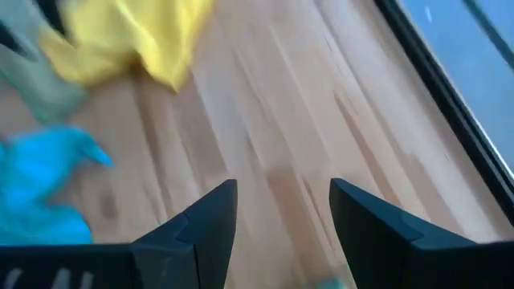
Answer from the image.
Operator: Determine the lateral and vertical displacement of the end effector required to align it with the yellow cloth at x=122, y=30 in the gripper frame.
[A] left by 19.8 centimeters, then down by 7.8 centimeters
[B] right by 19.8 centimeters, then down by 7.8 centimeters
[C] right by 19.8 centimeters, then up by 7.8 centimeters
[D] left by 19.8 centimeters, then up by 7.8 centimeters
Robot: [D]
Operator: Which way must you shift to be aligned with the blue towel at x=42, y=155: left or right?
[A] right
[B] left
Robot: [B]
Operator: Along the viewing direction, how far away is the yellow cloth?
[A] 34.8 centimeters
[B] 51.5 centimeters
Robot: [A]
